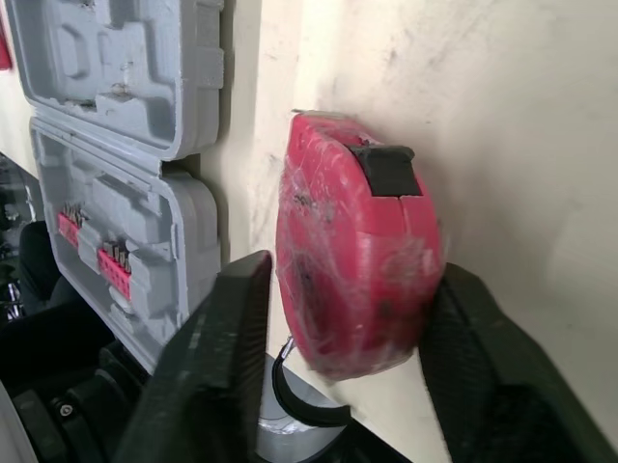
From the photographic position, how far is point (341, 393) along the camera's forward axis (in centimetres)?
13.4

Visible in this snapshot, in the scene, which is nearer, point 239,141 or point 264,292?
point 264,292

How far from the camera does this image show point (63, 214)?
0.277m

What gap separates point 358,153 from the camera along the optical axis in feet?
0.267

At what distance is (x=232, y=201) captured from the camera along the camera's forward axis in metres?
0.155

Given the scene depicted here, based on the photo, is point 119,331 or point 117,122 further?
point 119,331

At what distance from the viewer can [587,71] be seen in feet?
0.232

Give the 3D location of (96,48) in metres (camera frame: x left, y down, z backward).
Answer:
(0.109, -0.094, -0.187)

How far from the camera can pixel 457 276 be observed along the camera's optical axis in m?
0.080

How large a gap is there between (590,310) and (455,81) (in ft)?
0.189

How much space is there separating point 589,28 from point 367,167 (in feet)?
0.158

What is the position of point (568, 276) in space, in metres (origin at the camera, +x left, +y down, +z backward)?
(-0.054, 0.009, -0.079)

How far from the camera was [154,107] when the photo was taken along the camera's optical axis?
0.153 m

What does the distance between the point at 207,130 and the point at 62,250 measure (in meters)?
0.223

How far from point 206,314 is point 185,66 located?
0.092m

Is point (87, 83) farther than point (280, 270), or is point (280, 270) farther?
point (87, 83)

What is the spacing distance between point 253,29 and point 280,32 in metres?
0.011

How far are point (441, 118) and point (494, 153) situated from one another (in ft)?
0.050

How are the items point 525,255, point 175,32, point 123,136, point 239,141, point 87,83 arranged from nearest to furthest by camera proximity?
point 525,255
point 175,32
point 239,141
point 123,136
point 87,83

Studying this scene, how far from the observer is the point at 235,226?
6.21 inches

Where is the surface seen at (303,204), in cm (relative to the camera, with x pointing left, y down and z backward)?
(0.2, -0.8, -9.9)

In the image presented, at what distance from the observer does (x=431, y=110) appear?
0.298 feet

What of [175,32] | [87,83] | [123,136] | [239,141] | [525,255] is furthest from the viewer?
[87,83]
